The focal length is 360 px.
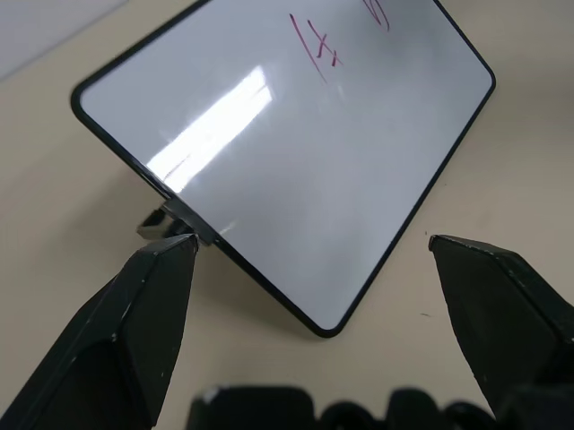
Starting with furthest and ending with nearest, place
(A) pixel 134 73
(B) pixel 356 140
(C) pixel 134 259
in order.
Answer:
1. (B) pixel 356 140
2. (A) pixel 134 73
3. (C) pixel 134 259

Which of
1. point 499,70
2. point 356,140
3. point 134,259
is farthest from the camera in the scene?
point 499,70

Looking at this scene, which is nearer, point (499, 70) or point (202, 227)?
point (202, 227)

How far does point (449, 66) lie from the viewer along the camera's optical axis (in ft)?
0.950

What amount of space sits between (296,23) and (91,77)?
13.0 cm

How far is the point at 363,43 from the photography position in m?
0.252

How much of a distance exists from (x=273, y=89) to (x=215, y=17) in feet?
0.169

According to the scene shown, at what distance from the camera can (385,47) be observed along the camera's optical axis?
0.856ft

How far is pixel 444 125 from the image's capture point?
10.83 inches

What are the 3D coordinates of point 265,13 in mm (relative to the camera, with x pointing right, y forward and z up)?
(-14, 218, 127)

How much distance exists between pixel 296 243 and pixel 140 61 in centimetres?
12.8

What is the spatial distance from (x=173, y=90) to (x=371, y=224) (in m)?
0.144

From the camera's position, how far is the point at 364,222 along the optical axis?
230mm

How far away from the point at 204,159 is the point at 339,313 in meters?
0.119

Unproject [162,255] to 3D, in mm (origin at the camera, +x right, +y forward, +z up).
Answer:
(-27, 76, -8)

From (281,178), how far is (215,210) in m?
0.044

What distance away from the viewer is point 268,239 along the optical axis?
0.657 feet

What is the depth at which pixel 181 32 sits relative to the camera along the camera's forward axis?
0.190m

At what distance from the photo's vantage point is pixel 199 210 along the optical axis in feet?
0.605

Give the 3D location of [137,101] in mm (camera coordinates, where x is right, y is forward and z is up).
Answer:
(-75, 177, 58)

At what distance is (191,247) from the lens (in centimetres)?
10.0

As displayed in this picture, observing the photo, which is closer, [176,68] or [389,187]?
[176,68]

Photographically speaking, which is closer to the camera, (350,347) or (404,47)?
(350,347)
